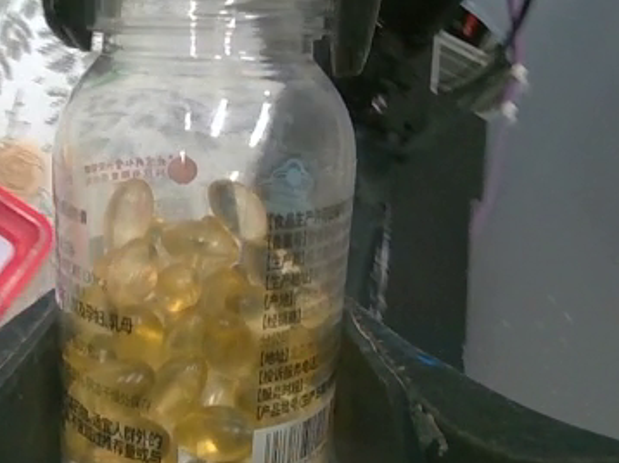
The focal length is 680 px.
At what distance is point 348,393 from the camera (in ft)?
0.376

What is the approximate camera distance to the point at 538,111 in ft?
1.607

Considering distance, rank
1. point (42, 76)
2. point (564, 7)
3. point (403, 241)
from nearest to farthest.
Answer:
point (42, 76) → point (403, 241) → point (564, 7)

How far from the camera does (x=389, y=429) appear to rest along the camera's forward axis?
91 millimetres

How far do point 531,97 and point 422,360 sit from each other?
0.426 metres

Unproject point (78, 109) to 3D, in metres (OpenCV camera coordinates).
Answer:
(-0.036, -0.019, 0.101)

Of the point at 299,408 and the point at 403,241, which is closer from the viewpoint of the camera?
the point at 299,408

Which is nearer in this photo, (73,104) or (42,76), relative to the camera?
(73,104)

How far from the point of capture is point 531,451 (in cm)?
6.7

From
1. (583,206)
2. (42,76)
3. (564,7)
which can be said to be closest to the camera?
(42,76)

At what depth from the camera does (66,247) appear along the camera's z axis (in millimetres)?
105

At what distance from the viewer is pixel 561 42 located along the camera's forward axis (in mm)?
537

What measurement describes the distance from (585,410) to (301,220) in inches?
13.83

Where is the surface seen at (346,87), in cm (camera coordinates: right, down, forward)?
(2.1, -8.6, 41.0)

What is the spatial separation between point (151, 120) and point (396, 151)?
32.1 cm

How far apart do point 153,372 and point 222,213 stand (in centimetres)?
2.6

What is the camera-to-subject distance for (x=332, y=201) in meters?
0.106

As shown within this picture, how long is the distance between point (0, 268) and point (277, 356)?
203 millimetres

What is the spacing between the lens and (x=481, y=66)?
1.548 feet

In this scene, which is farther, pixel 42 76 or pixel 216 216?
pixel 42 76

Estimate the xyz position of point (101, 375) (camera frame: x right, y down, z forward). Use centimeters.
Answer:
(-3.2, 2.3, 10.3)

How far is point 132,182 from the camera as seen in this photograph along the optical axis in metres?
0.096
